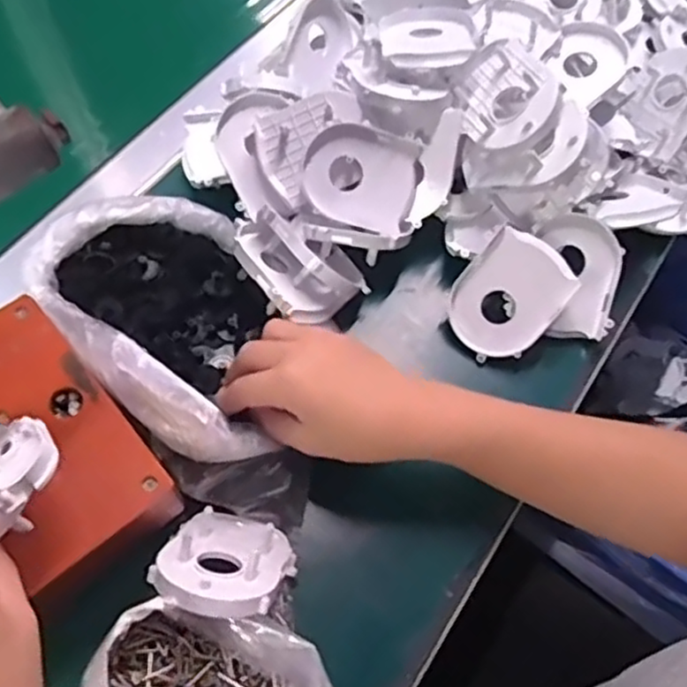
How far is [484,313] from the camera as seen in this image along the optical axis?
1.589ft

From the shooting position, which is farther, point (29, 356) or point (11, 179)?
point (29, 356)

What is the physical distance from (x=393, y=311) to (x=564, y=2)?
0.303 m

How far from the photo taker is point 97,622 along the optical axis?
1.278 ft

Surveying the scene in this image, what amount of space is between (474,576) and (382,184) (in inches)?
10.31

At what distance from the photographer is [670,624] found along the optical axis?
1.932ft

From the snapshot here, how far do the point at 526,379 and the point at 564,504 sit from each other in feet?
0.338

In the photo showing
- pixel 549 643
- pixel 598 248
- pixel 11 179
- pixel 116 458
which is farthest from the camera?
pixel 549 643

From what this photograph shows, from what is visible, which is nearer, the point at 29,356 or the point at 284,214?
the point at 29,356

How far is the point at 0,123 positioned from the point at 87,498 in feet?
0.604

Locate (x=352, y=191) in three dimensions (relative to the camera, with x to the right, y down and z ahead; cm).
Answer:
(0.6, -10.4, 47.8)

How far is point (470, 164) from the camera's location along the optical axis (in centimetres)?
48.7

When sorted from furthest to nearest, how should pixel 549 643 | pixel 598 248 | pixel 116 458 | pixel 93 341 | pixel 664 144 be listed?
pixel 549 643
pixel 664 144
pixel 598 248
pixel 93 341
pixel 116 458

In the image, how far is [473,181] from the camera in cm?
48.8

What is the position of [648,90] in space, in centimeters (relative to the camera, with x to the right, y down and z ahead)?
(24.1, -20.0, 55.4)

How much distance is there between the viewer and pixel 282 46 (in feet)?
1.670

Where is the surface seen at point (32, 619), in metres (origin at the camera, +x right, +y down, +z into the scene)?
(-0.132, 0.117, 0.298)

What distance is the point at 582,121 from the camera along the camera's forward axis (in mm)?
448

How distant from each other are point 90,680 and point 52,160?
0.778 ft

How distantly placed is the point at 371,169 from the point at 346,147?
0.024m

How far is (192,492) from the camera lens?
16.00 inches

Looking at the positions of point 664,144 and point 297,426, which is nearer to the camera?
point 297,426

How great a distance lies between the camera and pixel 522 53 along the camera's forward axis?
0.469m
